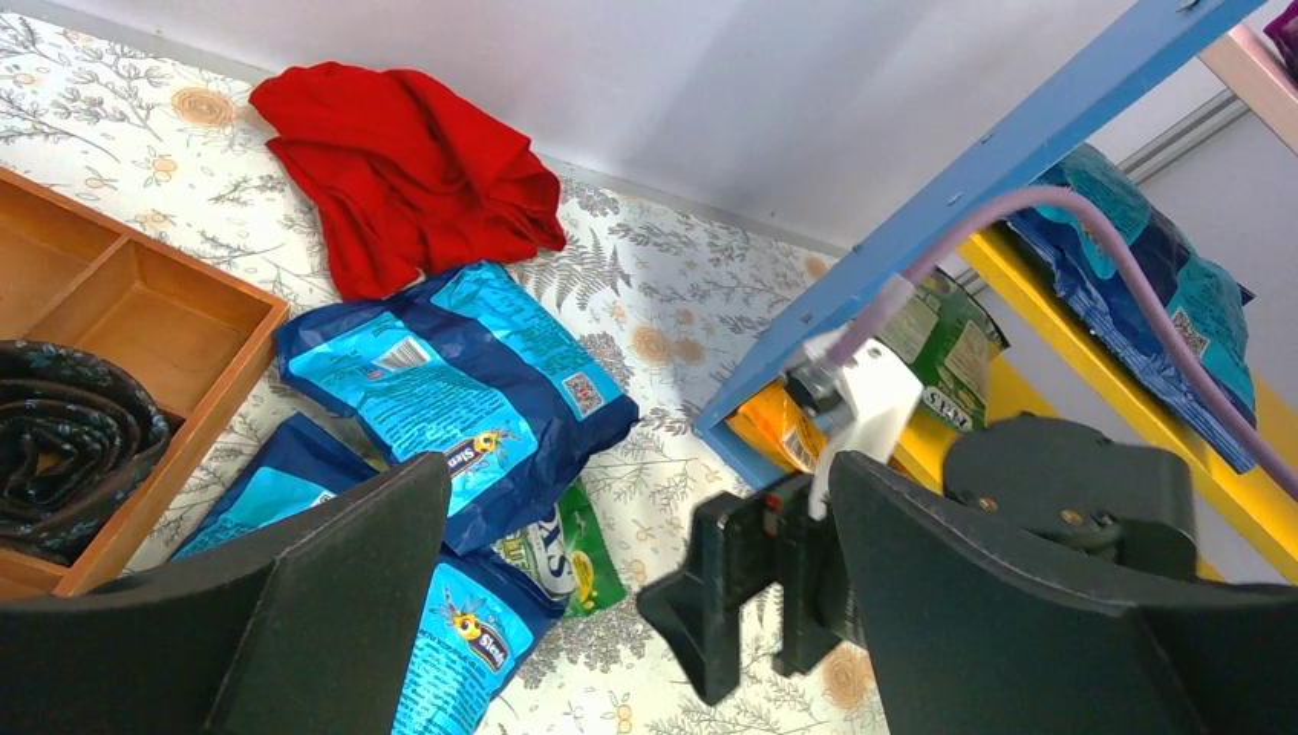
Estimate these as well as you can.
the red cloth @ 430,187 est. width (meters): 0.160
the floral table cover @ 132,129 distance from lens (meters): 0.446
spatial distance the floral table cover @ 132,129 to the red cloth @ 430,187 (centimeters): 19.8
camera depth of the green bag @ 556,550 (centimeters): 42.4
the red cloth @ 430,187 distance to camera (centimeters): 49.1
